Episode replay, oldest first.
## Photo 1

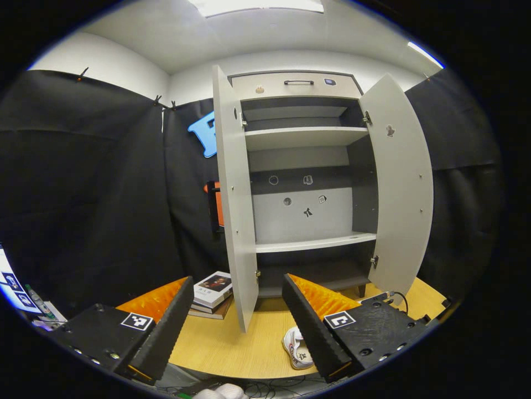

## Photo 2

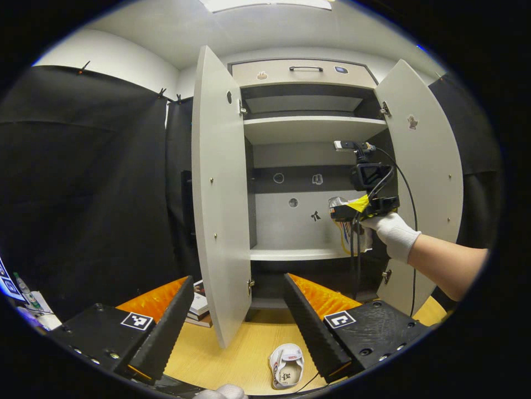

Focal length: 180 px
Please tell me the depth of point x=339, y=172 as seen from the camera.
About 0.683 meters
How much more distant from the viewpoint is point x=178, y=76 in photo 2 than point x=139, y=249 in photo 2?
About 0.591 meters
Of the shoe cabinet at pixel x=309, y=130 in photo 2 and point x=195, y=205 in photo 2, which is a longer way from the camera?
The shoe cabinet at pixel x=309, y=130 in photo 2
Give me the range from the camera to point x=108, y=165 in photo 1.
About 0.580 meters
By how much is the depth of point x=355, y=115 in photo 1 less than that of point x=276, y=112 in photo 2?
0.106 meters
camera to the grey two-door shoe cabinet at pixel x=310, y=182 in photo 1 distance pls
About 0.794 meters
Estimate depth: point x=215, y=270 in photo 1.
About 1.016 meters
